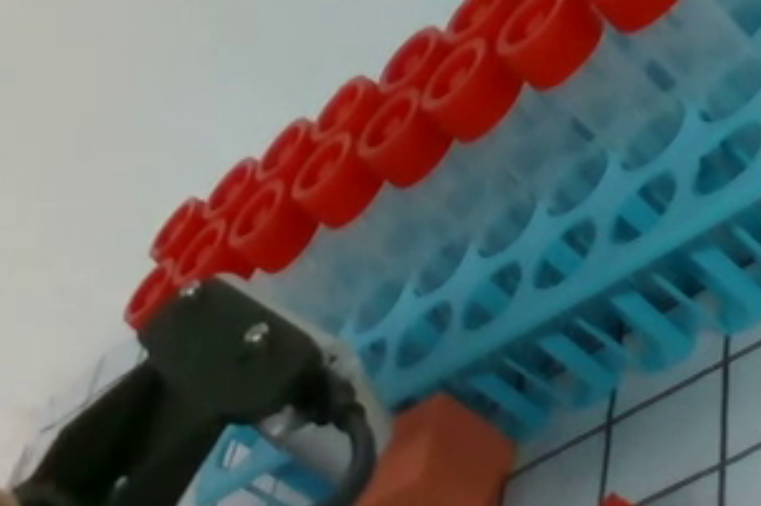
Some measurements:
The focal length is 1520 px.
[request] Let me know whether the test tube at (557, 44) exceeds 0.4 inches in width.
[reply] yes
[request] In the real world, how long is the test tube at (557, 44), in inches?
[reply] approx. 2.1 inches
